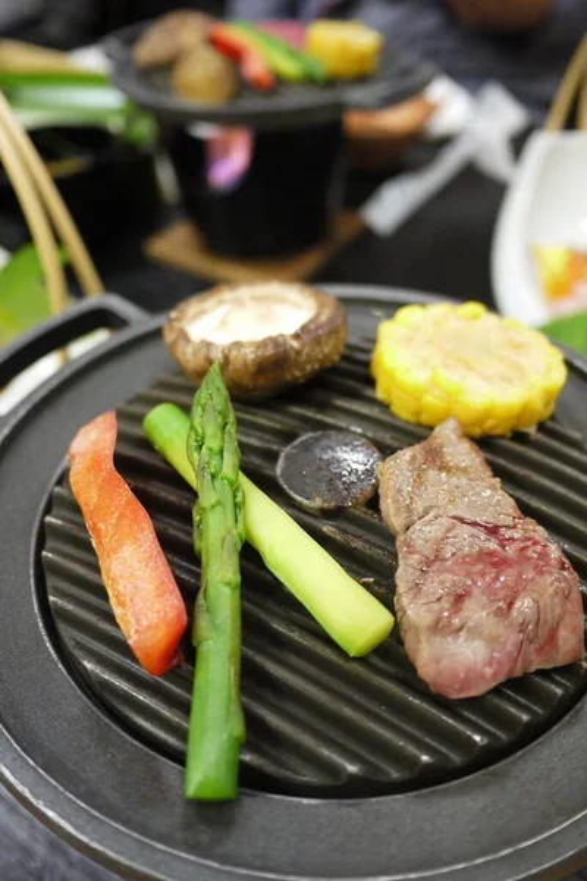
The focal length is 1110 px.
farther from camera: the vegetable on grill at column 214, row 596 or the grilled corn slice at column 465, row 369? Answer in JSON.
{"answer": "grilled corn slice"}
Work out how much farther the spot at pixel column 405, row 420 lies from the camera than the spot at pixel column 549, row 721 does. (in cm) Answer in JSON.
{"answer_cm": 6.0}
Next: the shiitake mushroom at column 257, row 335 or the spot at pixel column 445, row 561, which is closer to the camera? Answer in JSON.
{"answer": "spot at pixel column 445, row 561"}
